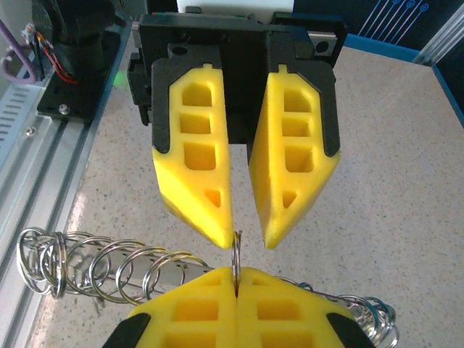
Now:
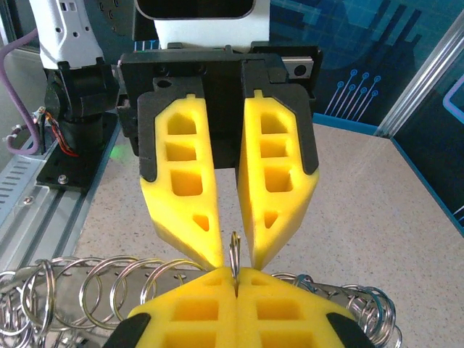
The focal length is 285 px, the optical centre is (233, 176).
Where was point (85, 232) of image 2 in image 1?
[91, 166]
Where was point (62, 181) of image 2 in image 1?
[64, 111]
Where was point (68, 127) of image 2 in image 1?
[64, 50]
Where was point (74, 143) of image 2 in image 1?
[72, 68]
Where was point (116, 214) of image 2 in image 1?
[121, 147]
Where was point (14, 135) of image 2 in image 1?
[9, 59]
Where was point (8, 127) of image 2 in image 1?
[3, 47]
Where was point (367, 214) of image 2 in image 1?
[389, 155]
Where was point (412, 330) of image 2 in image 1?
[417, 274]
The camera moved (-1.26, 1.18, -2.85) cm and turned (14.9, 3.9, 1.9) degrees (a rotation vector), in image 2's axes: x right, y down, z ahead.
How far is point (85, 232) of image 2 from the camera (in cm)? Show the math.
Match in image 1: (91, 166)
Lens distortion: small
With the camera's turn undone = (91, 166) rotated by (-14.9, -3.9, -1.9) degrees = (62, 248)
Parallax in x = 62 - 85 = -23 px
Pixels from centre = 62 - 233 = -171 px
Depth = (focal length · move right - pixels from centre · move ahead) / parallax = (285 · (-1.26) - (-171) · (-2.85)) / (-23) = (-359.1 - 487.35) / (-23) = -846.45 / (-23) = 36.8 cm
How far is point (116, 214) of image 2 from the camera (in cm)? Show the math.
Match in image 1: (121, 147)
Lens distortion: small
With the camera's turn undone = (121, 147) rotated by (-14.9, -3.9, -1.9) degrees = (97, 226)
Parallax in x = 97 - 116 = -19 px
Pixels from centre = 97 - 233 = -136 px
Depth = (focal length · move right - pixels from centre · move ahead) / parallax = (285 · (-1.26) - (-136) · (-2.85)) / (-19) = (-359.1 - 387.6) / (-19) = -746.7 / (-19) = 39.3 cm
